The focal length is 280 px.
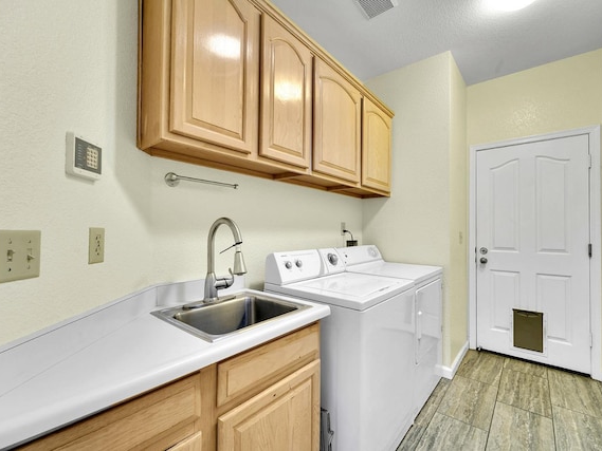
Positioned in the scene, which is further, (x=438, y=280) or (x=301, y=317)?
(x=438, y=280)

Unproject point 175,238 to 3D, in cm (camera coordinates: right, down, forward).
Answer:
(-61, 6, 138)

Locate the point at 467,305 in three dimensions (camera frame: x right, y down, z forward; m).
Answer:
(1.65, 0.80, 2.72)

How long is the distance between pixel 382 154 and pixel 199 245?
1.69 metres

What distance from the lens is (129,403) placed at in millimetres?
668

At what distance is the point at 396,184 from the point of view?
8.38ft

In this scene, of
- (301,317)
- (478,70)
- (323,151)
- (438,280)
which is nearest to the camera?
(301,317)

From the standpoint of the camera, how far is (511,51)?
87.8 inches

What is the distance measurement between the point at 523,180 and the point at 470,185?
0.42 metres

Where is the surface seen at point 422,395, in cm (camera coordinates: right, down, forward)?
(82, 114, 185)

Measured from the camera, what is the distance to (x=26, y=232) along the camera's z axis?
69 cm

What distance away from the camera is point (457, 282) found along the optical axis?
244cm

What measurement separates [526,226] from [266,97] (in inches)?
100

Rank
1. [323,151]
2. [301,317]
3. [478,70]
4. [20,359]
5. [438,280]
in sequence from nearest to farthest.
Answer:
[20,359], [301,317], [323,151], [438,280], [478,70]

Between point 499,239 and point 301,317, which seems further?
point 499,239

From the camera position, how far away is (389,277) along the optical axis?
1827 mm

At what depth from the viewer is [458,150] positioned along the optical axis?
99.9 inches

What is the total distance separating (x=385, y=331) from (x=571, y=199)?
217 cm

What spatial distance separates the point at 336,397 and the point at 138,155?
139cm

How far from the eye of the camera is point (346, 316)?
128cm

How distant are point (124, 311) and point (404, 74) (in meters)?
2.72

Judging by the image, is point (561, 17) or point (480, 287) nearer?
point (561, 17)

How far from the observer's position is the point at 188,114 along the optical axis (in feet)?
3.61
